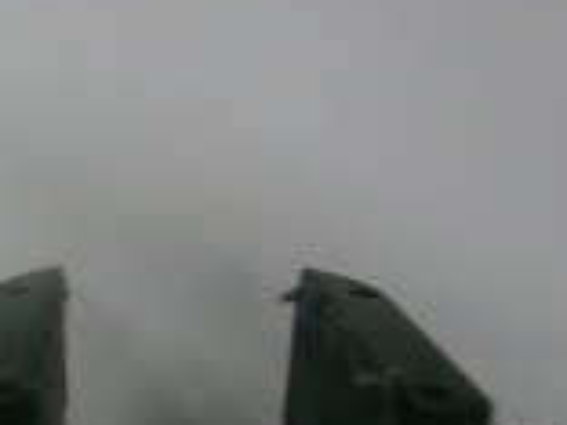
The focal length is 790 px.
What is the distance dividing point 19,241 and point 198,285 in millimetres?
34

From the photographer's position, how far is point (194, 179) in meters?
0.155

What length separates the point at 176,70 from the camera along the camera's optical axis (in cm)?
16.8

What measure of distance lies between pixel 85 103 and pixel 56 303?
0.078 metres

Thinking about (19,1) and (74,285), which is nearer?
(74,285)

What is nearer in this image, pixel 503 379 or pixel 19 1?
pixel 503 379

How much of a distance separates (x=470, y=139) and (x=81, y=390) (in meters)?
0.092

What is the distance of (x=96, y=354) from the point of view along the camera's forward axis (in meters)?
0.133

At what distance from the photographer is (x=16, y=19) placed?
16.8 centimetres

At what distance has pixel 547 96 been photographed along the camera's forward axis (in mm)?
180

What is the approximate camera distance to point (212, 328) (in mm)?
139

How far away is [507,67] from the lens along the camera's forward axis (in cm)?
18.3

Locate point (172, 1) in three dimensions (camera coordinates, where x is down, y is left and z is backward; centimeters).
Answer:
(-4.6, 2.5, -17.8)

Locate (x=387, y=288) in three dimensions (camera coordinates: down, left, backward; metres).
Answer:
(0.014, -0.018, -0.151)

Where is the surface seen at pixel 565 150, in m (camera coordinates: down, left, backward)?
(-0.011, -0.053, -0.174)

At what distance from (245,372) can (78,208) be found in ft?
0.145

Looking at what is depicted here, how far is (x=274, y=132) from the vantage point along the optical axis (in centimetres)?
16.4

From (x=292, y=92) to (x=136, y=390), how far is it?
2.82 inches

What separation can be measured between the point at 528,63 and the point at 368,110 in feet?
0.122

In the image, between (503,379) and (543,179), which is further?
(543,179)

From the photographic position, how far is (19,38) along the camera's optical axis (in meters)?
0.166
